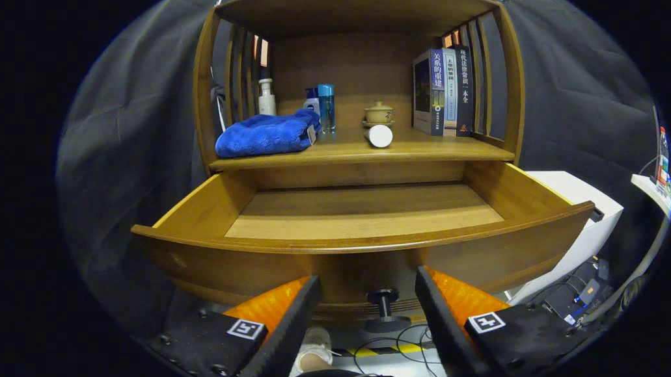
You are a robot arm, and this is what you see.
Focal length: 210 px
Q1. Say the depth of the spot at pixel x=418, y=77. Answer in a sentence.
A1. The spot at pixel x=418, y=77 appears at a camera distance of 0.463 metres.

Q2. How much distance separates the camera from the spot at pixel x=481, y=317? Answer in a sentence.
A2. Looking through the camera, the spot at pixel x=481, y=317 is about 0.056 metres away.

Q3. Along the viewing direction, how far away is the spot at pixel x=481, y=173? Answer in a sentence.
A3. The distance from the camera to the spot at pixel x=481, y=173 is 0.354 metres.

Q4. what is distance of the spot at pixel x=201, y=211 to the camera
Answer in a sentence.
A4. From the viewpoint of this photo, the spot at pixel x=201, y=211 is 0.268 metres away.

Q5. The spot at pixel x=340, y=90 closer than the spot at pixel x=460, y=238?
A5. Nope

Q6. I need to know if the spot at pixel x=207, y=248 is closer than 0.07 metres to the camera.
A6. Nope

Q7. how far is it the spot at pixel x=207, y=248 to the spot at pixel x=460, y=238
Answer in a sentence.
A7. As the crow flies, the spot at pixel x=207, y=248 to the spot at pixel x=460, y=238 is 0.180 metres.

